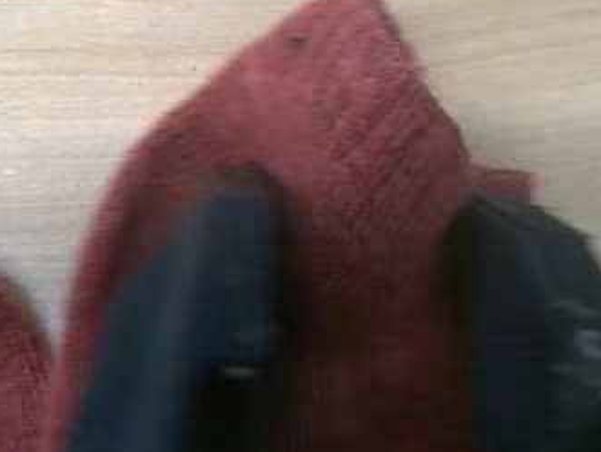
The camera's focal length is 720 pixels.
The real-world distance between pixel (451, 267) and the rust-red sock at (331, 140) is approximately 2.3 centimetres.
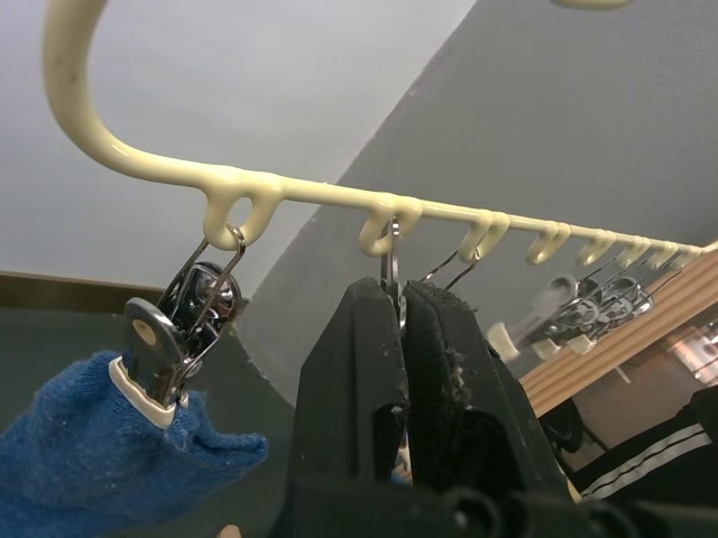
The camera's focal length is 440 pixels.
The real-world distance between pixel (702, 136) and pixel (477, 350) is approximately 68.0 centimetres.
